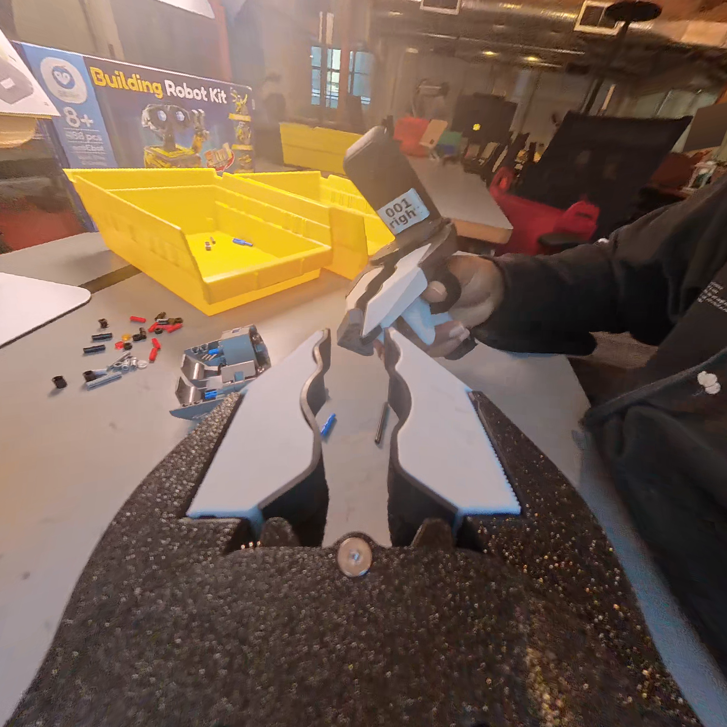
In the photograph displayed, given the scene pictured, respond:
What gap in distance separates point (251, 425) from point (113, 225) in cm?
46.8

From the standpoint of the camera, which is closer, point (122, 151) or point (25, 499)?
point (25, 499)

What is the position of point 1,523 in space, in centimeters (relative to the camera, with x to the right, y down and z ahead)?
(-20.6, 9.1, 17.4)

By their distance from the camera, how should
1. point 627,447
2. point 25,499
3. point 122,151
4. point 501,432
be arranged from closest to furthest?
point 501,432 → point 25,499 → point 627,447 → point 122,151

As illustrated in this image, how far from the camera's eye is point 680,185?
8.927ft

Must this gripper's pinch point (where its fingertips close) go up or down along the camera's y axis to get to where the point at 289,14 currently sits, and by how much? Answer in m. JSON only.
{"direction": "up", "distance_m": 0.632}

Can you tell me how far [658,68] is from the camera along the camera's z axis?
3970 millimetres

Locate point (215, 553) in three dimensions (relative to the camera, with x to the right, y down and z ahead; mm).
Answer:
(-27, 35, 56)

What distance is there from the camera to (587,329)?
0.395 m

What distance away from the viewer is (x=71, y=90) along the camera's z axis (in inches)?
16.35

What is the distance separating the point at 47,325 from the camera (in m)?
0.311

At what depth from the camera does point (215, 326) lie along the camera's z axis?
0.348m

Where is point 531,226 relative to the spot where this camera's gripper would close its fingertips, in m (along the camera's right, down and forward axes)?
(0.538, -0.423, 0.823)

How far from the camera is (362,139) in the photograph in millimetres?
241

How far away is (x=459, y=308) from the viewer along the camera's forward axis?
11.84 inches

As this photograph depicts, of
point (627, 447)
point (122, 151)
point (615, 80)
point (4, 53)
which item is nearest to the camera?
point (627, 447)

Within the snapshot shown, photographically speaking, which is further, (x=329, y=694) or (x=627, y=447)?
(x=627, y=447)

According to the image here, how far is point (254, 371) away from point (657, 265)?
419 millimetres

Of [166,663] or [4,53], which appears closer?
[166,663]

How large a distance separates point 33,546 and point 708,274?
1.764ft

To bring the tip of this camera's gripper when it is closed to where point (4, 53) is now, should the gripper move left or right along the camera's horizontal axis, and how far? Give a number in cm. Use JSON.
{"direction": "left", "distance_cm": 33.9}

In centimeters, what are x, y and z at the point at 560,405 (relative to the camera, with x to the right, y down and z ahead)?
(20.5, 4.4, 31.6)

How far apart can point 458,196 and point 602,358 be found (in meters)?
0.724

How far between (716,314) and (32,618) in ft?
1.510

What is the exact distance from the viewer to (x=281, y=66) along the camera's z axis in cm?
63.6

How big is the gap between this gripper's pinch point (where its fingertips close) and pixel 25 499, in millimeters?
228

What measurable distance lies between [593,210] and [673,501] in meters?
1.094
